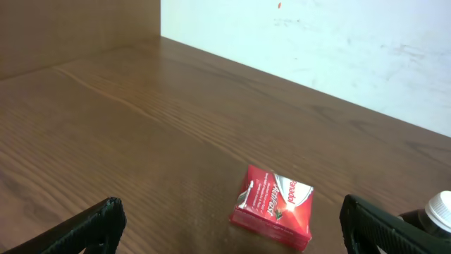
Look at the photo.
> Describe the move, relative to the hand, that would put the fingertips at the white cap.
17.7 cm right, 7.2 cm down, 7.1 cm forward.
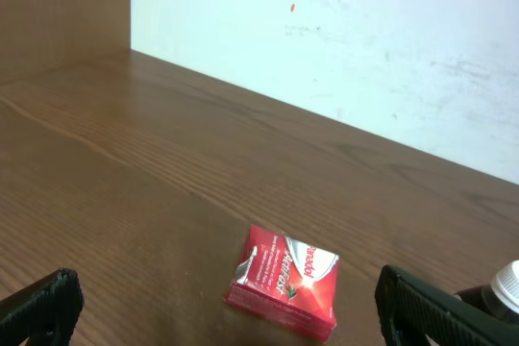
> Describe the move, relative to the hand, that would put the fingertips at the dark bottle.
17.4 cm right, 8.3 cm down, 7.0 cm forward.
